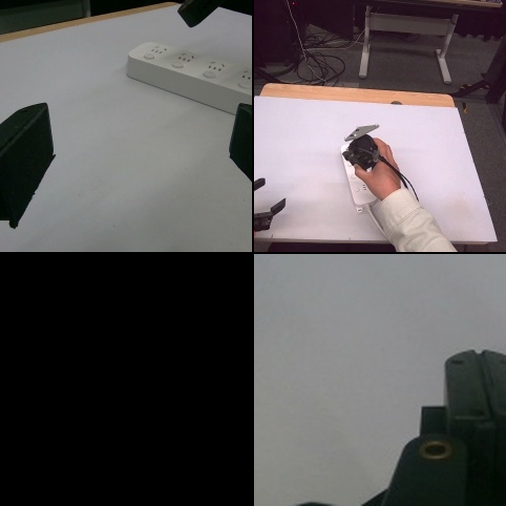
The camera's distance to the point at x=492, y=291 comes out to 22.6 cm.
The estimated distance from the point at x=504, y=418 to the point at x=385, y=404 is 14.0 cm.
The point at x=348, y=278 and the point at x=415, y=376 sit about 7.8 cm from each other.
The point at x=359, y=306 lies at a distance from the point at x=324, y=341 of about 2.9 cm.
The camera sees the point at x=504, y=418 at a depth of 7.0 cm.
